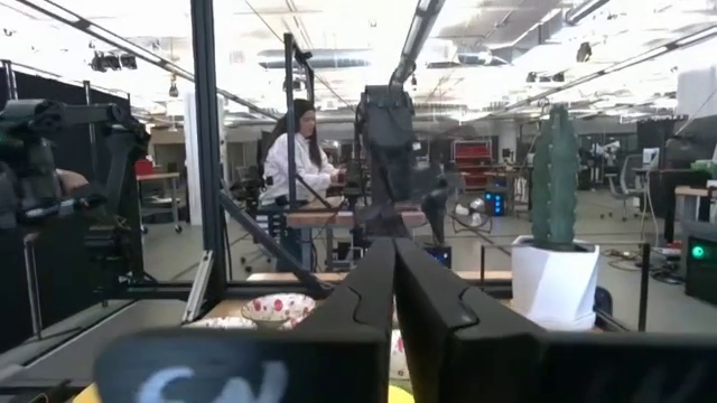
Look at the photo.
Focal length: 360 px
From the camera, how far is the spot at pixel (580,306) (m)? Reply in plain English.
Answer:
In this image, the depth of the spot at pixel (580,306) is roughly 0.56 meters.
Looking at this photo, what's the depth of the spot at pixel (707,242) (m)? Reply in plain English.
Answer:
The camera is separated from the spot at pixel (707,242) by 2.40 meters.
The spot at pixel (448,65): less than 8.6 meters from camera? Reply YES or NO.
Answer:
YES.
I want to know how far the spot at pixel (487,141) is from the camera. (in m) Reply in plain English.
Answer:
Along the camera's viewing axis, the spot at pixel (487,141) is 4.27 meters out.
